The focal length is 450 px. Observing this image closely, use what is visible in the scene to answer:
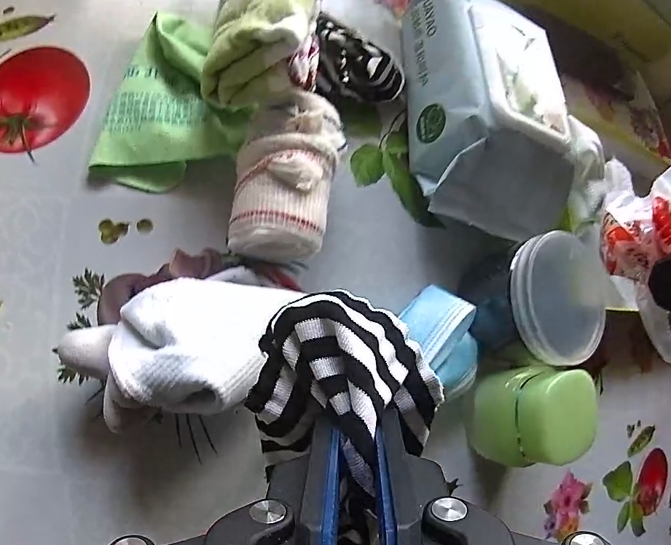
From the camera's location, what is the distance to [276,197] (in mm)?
181

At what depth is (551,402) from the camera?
19.1cm

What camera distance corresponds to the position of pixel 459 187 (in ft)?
0.748

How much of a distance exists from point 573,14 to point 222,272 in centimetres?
45.0

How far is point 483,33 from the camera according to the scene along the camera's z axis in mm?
225

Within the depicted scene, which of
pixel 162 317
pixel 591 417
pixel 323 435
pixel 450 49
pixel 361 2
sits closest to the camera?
pixel 323 435

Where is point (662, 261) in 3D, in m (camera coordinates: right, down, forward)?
(0.108, -0.006, 0.120)

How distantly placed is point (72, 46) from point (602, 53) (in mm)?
516

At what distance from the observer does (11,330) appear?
161mm

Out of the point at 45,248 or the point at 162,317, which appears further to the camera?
the point at 45,248

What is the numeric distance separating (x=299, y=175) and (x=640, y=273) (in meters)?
0.139

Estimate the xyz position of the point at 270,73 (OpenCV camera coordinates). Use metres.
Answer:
(-0.029, -0.087, 0.182)

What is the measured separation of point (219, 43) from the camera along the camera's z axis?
0.176 meters

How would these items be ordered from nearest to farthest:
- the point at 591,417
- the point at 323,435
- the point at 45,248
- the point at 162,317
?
the point at 323,435, the point at 162,317, the point at 45,248, the point at 591,417

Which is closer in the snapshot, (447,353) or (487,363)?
(447,353)

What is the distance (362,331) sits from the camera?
117mm

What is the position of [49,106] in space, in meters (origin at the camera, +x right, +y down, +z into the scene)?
(-0.146, -0.088, 0.185)

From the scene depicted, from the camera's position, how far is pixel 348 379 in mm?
109

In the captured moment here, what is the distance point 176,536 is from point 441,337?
156mm

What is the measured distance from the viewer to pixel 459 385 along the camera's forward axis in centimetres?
22.2

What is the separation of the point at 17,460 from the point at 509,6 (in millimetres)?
513

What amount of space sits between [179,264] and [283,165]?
0.217 feet
